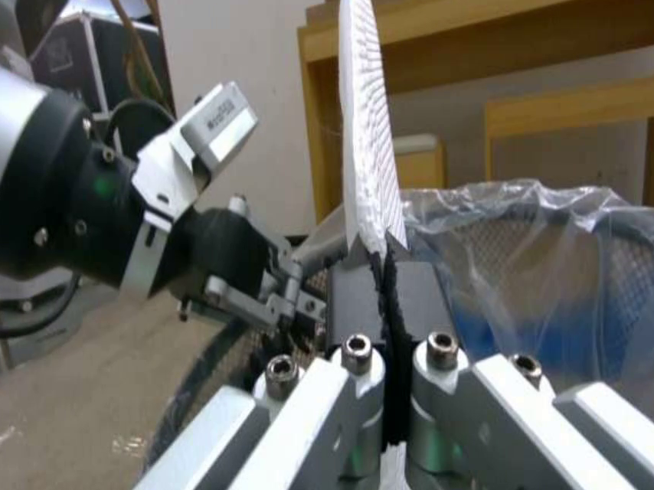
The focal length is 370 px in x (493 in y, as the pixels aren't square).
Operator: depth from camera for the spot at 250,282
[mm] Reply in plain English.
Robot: The camera sees the spot at 250,282 at a depth of 189 millimeters.
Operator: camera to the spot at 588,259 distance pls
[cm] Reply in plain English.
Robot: Looking through the camera, the spot at 588,259 is about 18.4 centimeters away.
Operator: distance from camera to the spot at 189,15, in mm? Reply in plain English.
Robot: From where the picture was taken, the spot at 189,15 is about 2075 millimeters away.
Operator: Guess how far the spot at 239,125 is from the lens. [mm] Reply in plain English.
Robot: The spot at 239,125 appears at a camera distance of 230 millimeters.
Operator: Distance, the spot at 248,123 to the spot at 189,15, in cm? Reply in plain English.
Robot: The actual distance between the spot at 248,123 and the spot at 189,15 is close to 215.7 centimeters.
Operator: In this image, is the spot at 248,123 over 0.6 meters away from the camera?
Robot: nope
